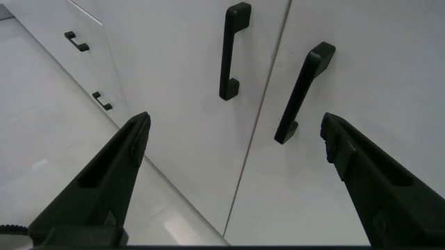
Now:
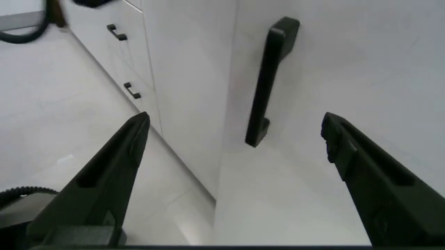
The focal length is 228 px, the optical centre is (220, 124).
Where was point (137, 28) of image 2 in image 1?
[98, 39]
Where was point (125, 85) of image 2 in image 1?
[94, 94]
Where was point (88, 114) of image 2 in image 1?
[57, 126]
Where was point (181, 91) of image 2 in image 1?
[153, 109]
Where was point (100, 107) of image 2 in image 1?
[70, 118]
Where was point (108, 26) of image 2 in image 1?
[66, 34]
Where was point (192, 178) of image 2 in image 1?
[176, 188]
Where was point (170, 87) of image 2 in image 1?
[142, 103]
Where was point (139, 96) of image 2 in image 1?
[110, 107]
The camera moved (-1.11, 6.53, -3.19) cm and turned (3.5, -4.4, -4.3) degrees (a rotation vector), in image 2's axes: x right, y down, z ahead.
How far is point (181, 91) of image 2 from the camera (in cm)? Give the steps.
In image 1: (153, 109)
Lens distortion: small
Without the rotation = (153, 109) rotated by (-3.5, 4.4, 4.3) degrees = (173, 119)
Disparity in y = 119 − 91 = 28 px
Pixels from centre = 119 − 124 = -5 px
Depth = (focal length × move down − pixels from centre × move ahead) ÷ disparity = (228 × 6.53 − (-5) × (-3.19)) ÷ 28 = (1488.84 − 15.95) ÷ 28 = 1472.89 ÷ 28 = 52.6 cm
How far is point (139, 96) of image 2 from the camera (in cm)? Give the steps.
In image 1: (110, 107)
Lens distortion: small
Without the rotation = (110, 107) rotated by (-3.5, 4.4, 4.3) degrees = (132, 114)
Disparity in y = 114 − 96 = 18 px
Pixels from centre = 114 − 124 = -10 px
Depth = (focal length × move down − pixels from centre × move ahead) ÷ disparity = (228 × 6.53 − (-10) × (-3.19)) ÷ 18 = (1488.84 − 31.9) ÷ 18 = 1456.94 ÷ 18 = 80.9 cm
